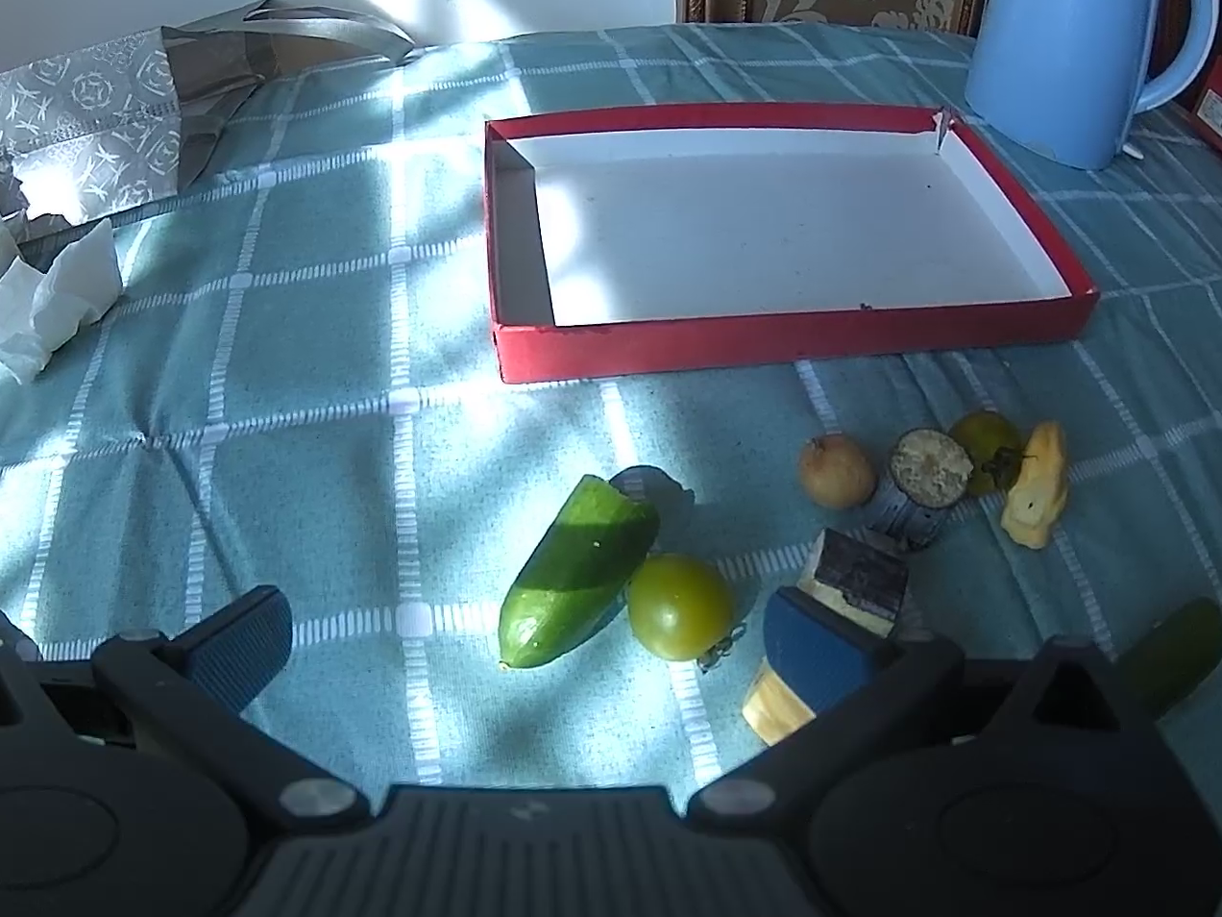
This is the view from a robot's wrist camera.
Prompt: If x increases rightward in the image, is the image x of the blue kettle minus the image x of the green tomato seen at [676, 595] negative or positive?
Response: positive

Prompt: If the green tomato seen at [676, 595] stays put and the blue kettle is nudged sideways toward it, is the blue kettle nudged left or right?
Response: left

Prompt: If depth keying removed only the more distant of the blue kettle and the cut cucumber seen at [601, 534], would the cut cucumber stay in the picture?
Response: yes

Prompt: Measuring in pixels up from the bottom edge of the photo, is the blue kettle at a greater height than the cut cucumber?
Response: yes

